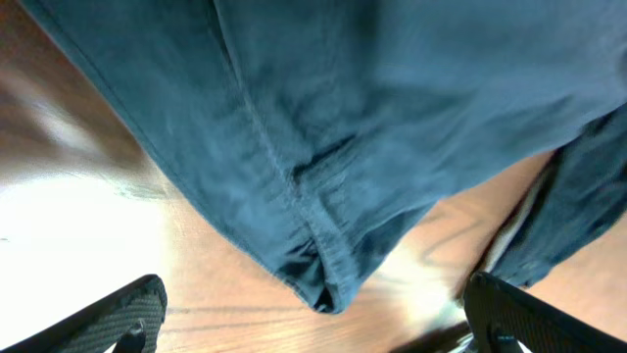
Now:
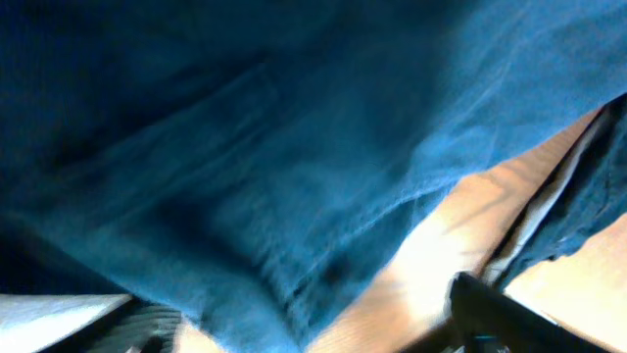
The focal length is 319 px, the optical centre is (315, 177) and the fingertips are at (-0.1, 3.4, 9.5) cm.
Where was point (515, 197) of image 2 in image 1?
[485, 226]
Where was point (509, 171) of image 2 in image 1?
[479, 205]
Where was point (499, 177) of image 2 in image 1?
[471, 209]
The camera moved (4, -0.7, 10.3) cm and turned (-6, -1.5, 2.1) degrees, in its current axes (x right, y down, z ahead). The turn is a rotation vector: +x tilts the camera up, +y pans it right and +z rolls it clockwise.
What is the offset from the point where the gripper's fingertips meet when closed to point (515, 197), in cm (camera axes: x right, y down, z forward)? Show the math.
Same point in image 1: (485, 226)
Lens distortion: small
With the camera's turn undone = (485, 226) rotated by (6, 1.5, -2.1) degrees = (495, 186)
Parallax in x = 495 - 515 = -20 px
Pixels from centre = 495 - 315 = 180 px
Depth = (focal length × move right - pixels from centre × move ahead) / parallax = (319 × 4 - 180 × 10.3) / (-20) = (1276 - 1854) / (-20) = -578 / (-20) = 28.9 cm
Right of the camera ≈ 18.4 cm
Down from the camera ≈ 1.8 cm
Offset = (right, down, depth) - fingertips = (18.4, 1.8, 28.9) - (-0.1, 3.4, 9.5) = (18.5, -1.6, 19.4) cm
Would closing now pinch that exact spot? no
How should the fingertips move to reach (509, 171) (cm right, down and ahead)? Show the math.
Same point in image 1: (479, 205)
Lens distortion: small, but the shift is too small to rely on once the turn is undone
Estimated depth ≈ 23.5 cm
Right of the camera ≈ 14.5 cm
Down from the camera ≈ -0.5 cm
Offset = (right, down, depth) - fingertips = (14.5, -0.5, 23.5) - (-0.1, 3.4, 9.5) = (14.6, -3.9, 14.0) cm
Would closing now pinch that exact spot? no
